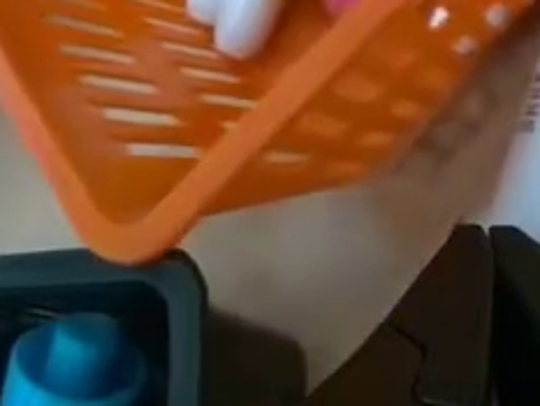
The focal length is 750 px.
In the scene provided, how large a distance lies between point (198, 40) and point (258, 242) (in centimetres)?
4.1

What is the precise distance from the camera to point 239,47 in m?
0.146

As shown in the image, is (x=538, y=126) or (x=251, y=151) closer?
(x=251, y=151)

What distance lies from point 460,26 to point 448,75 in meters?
0.016

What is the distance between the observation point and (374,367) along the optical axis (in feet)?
0.218

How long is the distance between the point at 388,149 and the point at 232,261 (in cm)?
4.0

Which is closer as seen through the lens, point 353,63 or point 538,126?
point 353,63

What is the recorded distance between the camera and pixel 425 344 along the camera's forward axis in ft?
0.229

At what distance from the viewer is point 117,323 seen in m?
0.114

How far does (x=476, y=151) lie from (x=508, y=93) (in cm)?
1.2

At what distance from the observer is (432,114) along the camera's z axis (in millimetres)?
132

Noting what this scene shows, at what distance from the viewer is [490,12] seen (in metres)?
0.110

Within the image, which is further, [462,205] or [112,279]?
[462,205]

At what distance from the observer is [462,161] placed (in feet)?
0.429

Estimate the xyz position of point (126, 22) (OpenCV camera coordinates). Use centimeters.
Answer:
(-2.4, -3.2, 13.7)

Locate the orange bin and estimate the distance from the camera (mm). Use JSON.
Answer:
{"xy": [142, 107], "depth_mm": 119}

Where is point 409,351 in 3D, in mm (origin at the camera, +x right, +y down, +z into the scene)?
(13, 13, 69)

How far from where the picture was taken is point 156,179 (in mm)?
106
